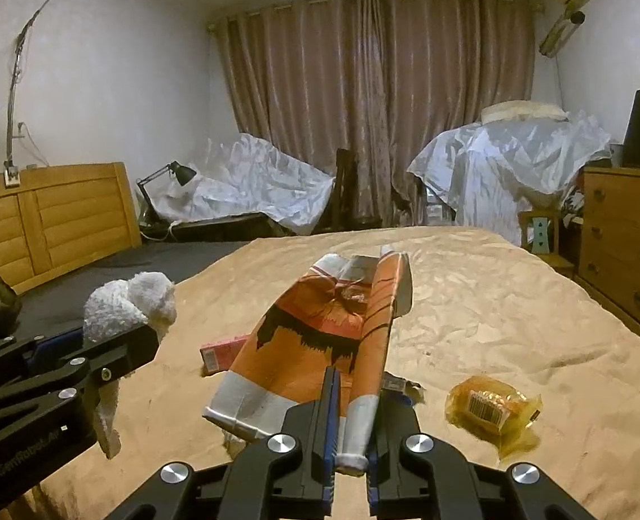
<question>Find the depth of point (146, 61). I need it in m. A rough figure will do.</question>
<answer>Around 1.9 m.</answer>
<question>Point (163, 156) vs point (630, 196), which is nearer the lens?</question>
<answer>Point (630, 196).</answer>
<question>depth from camera for point (313, 185)
I need it in m. A rough figure will do.</question>
<answer>Around 2.5 m.</answer>
<question>what is distance of point (348, 360) to the camera
I need it in m. A rough figure will do.</question>
<answer>Around 0.1 m.</answer>
